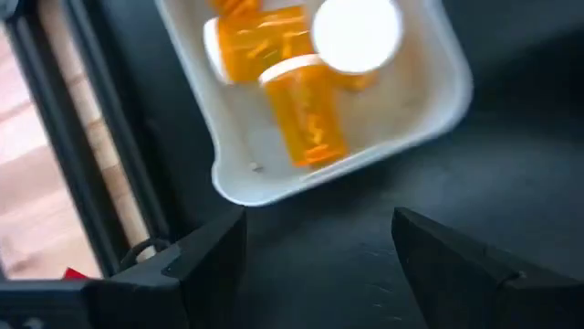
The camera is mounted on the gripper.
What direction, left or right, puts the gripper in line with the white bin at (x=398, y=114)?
Right
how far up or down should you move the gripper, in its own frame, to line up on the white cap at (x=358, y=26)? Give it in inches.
3 in up
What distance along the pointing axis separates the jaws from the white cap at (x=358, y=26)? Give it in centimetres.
8 cm
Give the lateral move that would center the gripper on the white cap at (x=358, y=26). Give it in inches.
1 in to the right
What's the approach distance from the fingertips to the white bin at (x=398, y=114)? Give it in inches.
5 in
